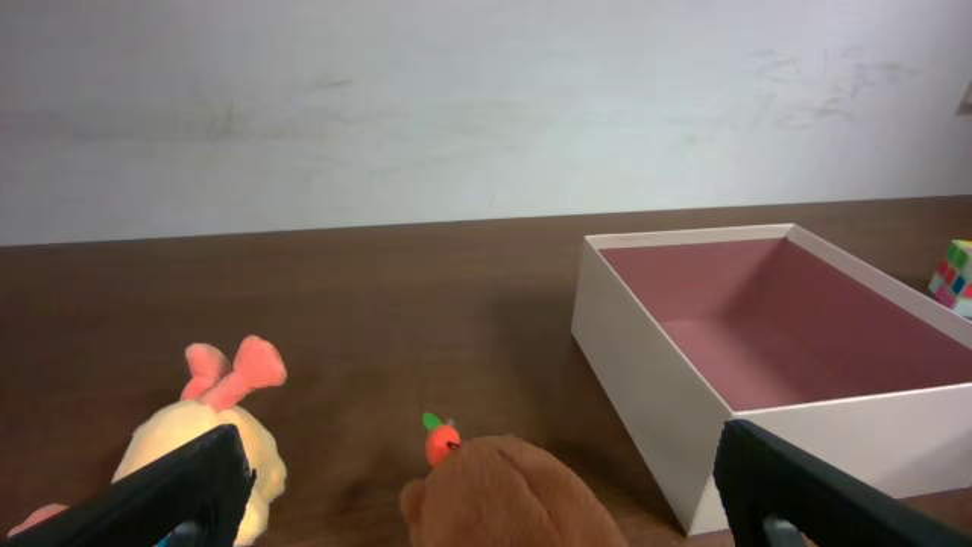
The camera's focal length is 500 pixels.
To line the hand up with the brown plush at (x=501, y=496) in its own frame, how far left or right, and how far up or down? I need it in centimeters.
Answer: 0.6 right / 8.6 down
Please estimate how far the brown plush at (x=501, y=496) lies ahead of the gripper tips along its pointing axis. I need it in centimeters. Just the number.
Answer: 6.1
